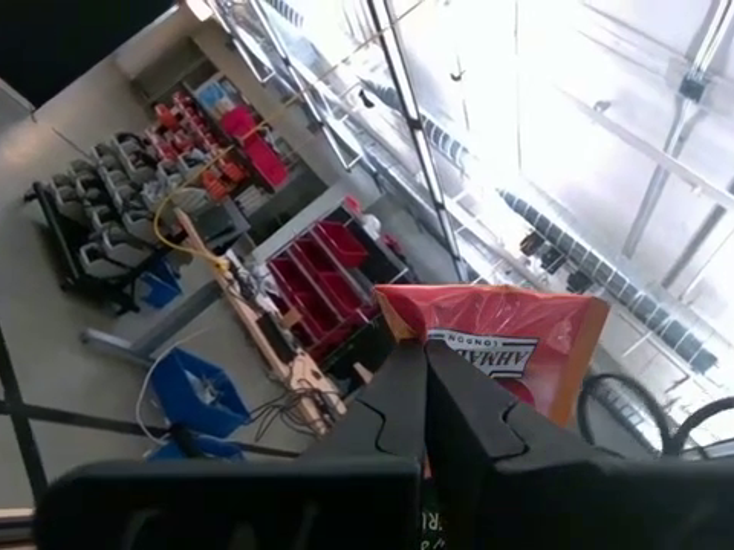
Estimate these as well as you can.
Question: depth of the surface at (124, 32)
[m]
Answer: approx. 4.351 m

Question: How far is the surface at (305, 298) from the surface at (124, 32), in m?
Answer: approx. 2.956 m

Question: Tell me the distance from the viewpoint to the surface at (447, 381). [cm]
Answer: approx. 8.1 cm

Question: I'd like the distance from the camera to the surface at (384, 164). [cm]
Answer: approx. 550.1 cm

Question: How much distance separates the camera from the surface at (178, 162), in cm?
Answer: approx. 289.8 cm

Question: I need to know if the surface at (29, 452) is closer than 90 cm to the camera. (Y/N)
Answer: N

